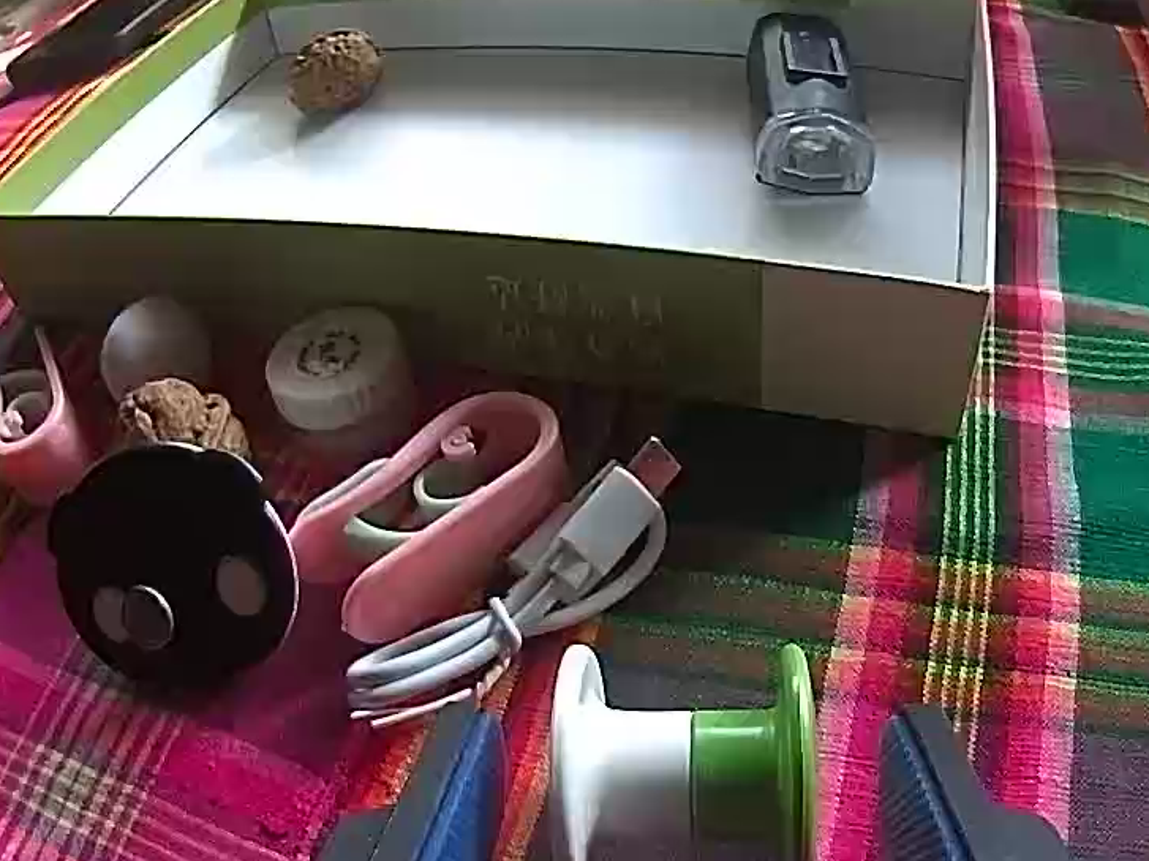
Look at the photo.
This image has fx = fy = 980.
Direction check: does moving the black disc to the pink clip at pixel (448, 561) mean going left or right in the image?
(1) left
(2) right
(2) right
Getting the black disc to the box at pixel (544, 191) means moving it which way on screen, right or left?
(1) right
(2) left
(1) right
So in this shot, is the spool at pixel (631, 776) right or left of the pink clip?
(1) left
(2) right
(2) right
to bring the black disc to the box at pixel (544, 191), closer to camera or farther from camera?
(1) closer
(2) farther
(2) farther
